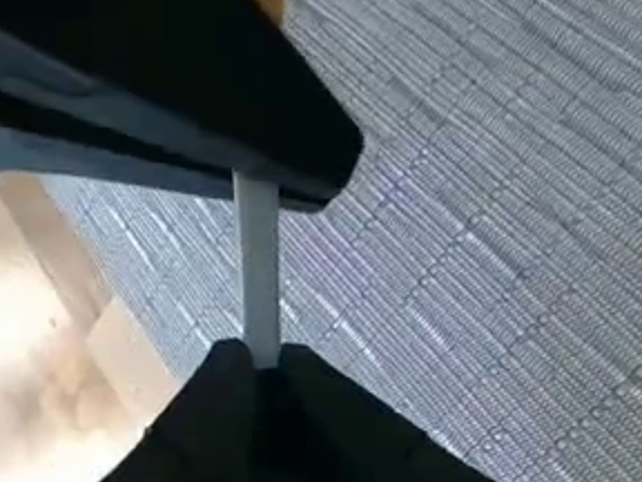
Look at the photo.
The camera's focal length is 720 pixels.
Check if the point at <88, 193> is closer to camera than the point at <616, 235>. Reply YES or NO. NO
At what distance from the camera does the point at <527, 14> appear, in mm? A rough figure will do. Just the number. 197
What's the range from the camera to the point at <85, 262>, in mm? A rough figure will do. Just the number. 313
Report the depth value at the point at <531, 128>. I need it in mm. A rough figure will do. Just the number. 197
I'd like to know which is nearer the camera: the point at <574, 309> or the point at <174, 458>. point at <174, 458>
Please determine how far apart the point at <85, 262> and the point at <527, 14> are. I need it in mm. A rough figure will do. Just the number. 207
